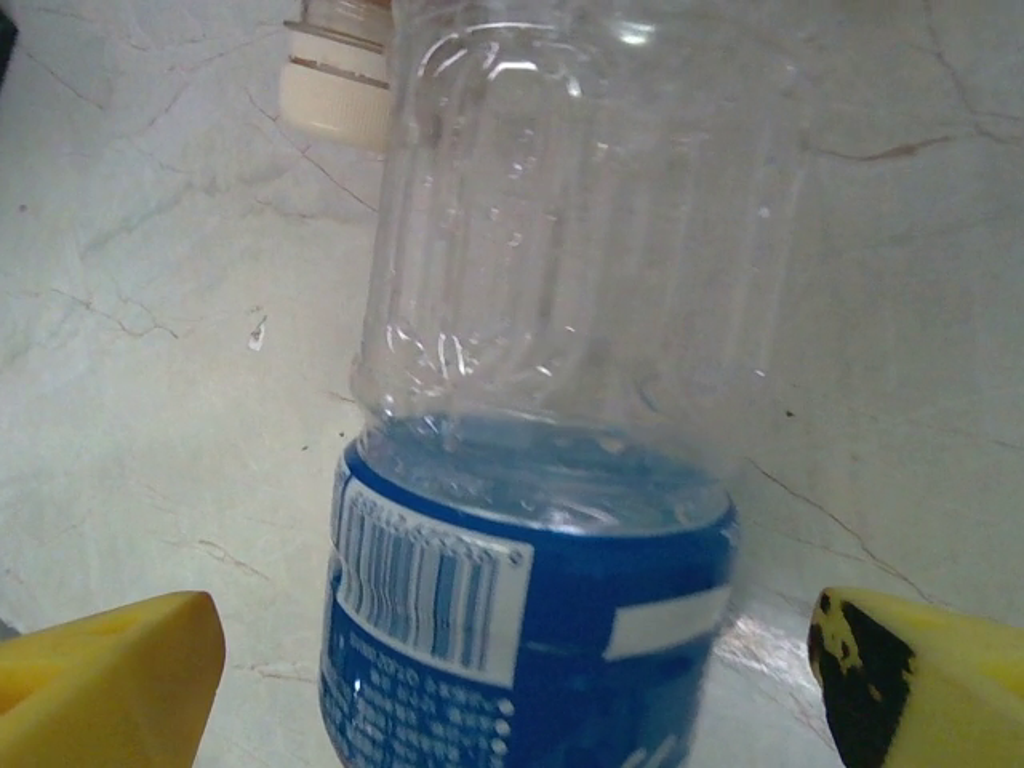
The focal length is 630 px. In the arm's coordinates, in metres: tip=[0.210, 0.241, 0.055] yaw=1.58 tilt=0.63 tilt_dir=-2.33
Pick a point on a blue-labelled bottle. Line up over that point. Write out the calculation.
Blue-labelled bottle: at (592, 172)
Where the gripper would land: (514, 623)
Error right in the image ≈ -0.002 m
Error up in the image ≈ 0.077 m
Image right, in the arm's axes = (cos(yaw), sin(yaw)) = (cos(1.58), sin(1.58)) = (-0.009, 1.000)
Image up, in the arm's axes = (-sin(yaw), cos(yaw)) = (-1.000, -0.009)
Move = error right * image right + error up * image up = -0.002 * (-0.009, 1.000) + 0.077 * (-1.000, -0.009) = (-0.077, -0.003) m
Target = tip + move = (0.210, 0.241) + (-0.077, -0.003) = (0.133, 0.238) m
Length of the move = sqrt((-0.077)^2 + (-0.003)^2) = 0.077 m
Already lined up (within 0.02 m)? 0.077 >= 0.02, so no
